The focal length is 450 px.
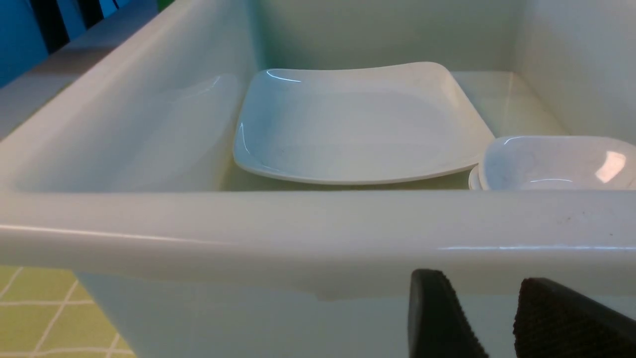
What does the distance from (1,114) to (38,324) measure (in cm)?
39.6

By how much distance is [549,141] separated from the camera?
35.6 cm

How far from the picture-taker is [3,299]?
0.30 metres

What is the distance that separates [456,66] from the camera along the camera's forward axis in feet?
1.91

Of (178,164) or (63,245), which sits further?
(178,164)

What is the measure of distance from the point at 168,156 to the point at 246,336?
0.481 ft

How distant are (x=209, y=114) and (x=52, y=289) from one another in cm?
17.2

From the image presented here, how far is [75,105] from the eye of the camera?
0.693ft

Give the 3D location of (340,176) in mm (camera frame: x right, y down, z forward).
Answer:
(17, -7, 382)

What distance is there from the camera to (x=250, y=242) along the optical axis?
0.415 ft

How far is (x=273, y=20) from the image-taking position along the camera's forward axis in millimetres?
552

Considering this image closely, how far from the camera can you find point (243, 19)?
0.50 metres

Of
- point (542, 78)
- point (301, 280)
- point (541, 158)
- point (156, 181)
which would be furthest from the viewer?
point (542, 78)

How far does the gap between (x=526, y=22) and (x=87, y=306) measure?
0.53 meters

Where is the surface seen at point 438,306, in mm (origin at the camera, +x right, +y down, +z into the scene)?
(23, 24, 89)

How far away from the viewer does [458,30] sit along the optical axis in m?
0.55

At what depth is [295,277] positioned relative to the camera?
127 mm

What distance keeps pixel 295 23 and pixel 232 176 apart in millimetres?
250

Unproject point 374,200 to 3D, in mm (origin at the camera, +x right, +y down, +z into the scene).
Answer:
(17, 5, 137)

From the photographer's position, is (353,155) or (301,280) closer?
(301,280)

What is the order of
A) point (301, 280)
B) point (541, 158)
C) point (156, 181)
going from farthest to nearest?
point (541, 158)
point (156, 181)
point (301, 280)

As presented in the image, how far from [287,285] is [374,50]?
49.4cm
